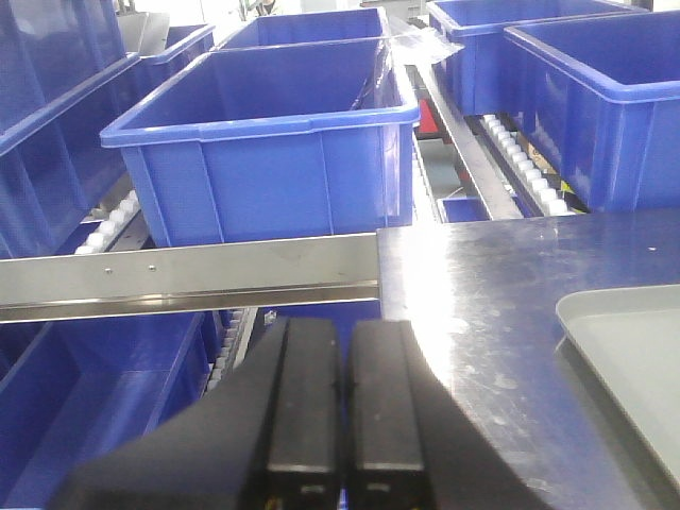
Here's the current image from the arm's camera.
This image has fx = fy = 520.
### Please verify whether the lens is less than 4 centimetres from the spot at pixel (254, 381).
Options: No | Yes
No

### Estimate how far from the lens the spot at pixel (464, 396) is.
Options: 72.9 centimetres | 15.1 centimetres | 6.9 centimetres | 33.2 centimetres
33.2 centimetres

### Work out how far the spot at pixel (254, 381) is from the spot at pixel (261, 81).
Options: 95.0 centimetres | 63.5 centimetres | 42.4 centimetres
95.0 centimetres

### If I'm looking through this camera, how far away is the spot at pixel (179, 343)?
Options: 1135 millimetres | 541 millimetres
1135 millimetres

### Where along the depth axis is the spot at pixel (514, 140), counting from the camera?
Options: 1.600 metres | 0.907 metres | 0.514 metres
0.907 metres

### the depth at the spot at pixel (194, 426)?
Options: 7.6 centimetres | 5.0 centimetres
7.6 centimetres

